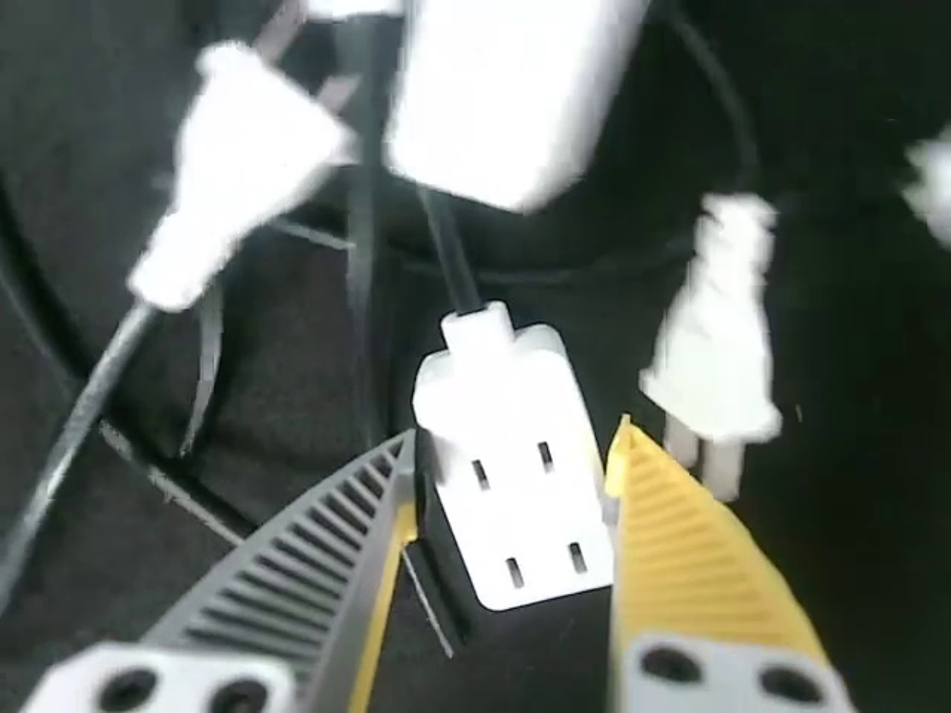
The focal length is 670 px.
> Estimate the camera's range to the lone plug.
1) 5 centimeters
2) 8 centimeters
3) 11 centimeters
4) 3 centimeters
3
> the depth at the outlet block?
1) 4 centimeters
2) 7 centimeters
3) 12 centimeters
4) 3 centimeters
3
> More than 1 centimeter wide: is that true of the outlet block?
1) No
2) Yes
2
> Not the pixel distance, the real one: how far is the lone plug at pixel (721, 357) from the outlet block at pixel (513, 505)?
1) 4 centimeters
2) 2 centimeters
1
